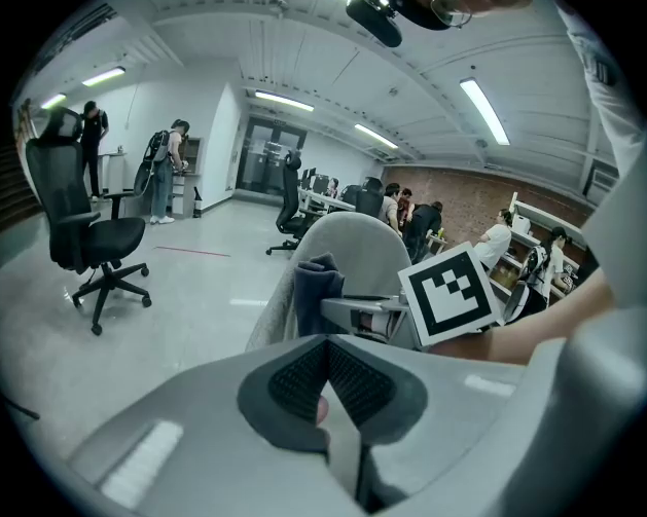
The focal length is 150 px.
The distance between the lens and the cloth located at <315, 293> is 20.6 centimeters.
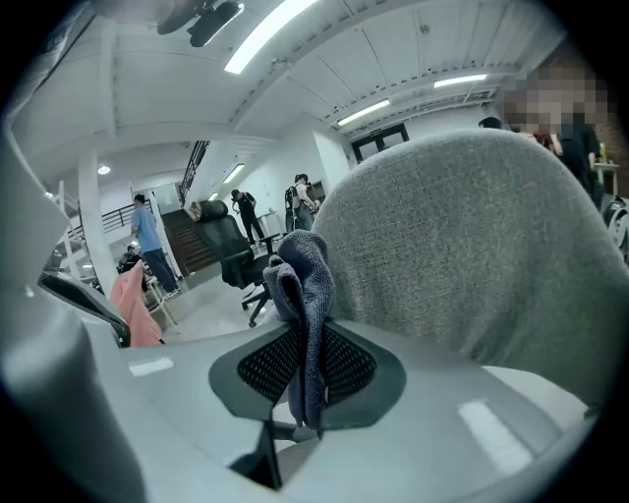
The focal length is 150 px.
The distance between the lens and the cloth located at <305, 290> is 9.7 centimeters.
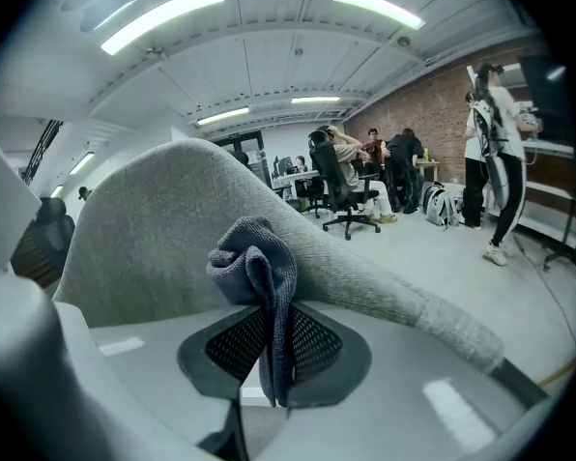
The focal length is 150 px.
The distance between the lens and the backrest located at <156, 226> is 14.0 centimeters.
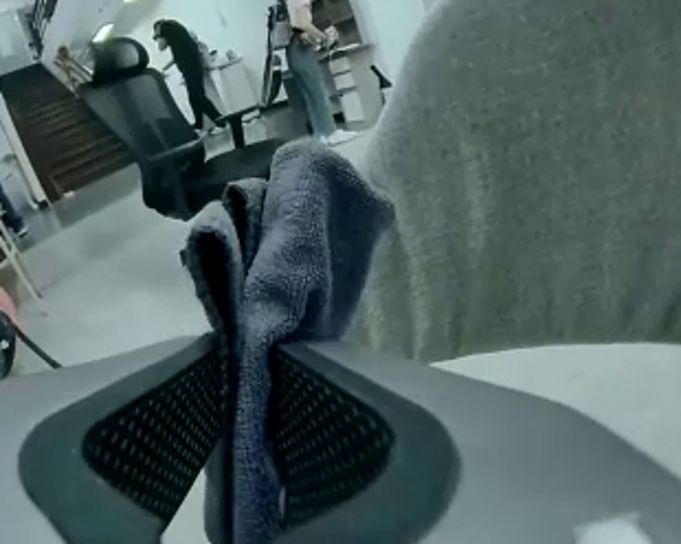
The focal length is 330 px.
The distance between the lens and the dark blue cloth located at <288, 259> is 10.2 centimeters.
